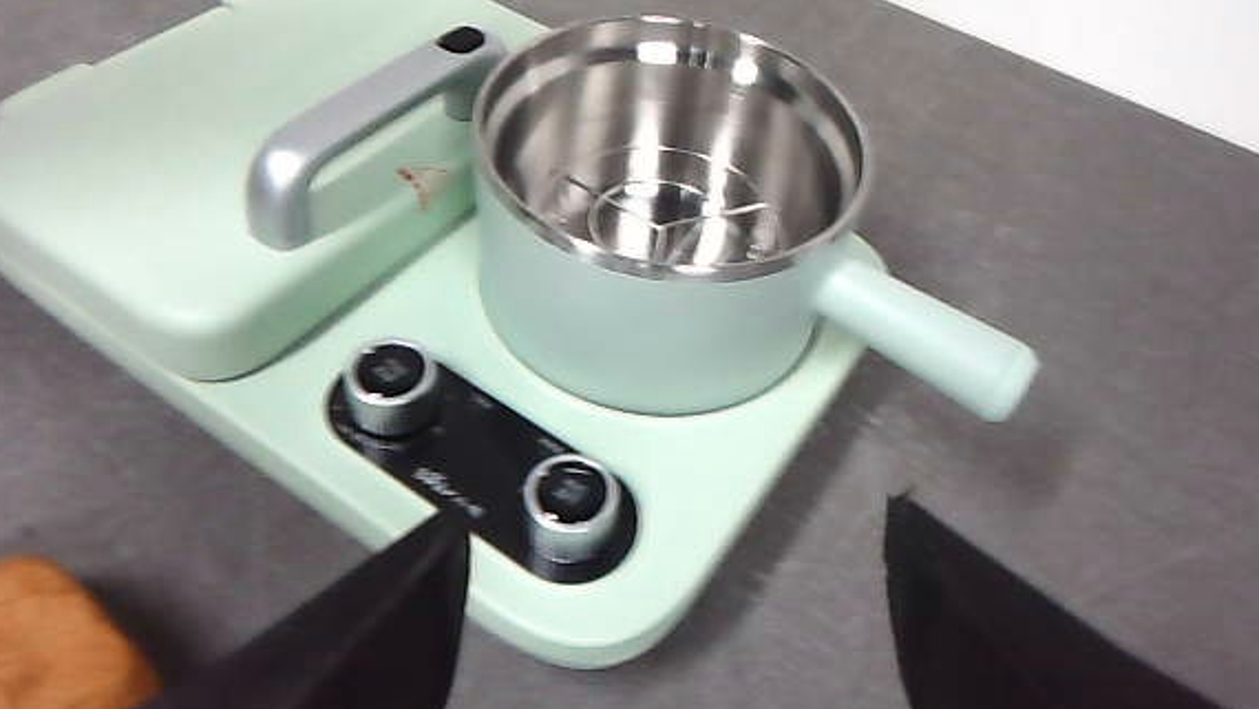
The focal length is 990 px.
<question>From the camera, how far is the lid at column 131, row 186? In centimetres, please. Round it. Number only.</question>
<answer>41</answer>
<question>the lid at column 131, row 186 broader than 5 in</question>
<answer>Yes</answer>
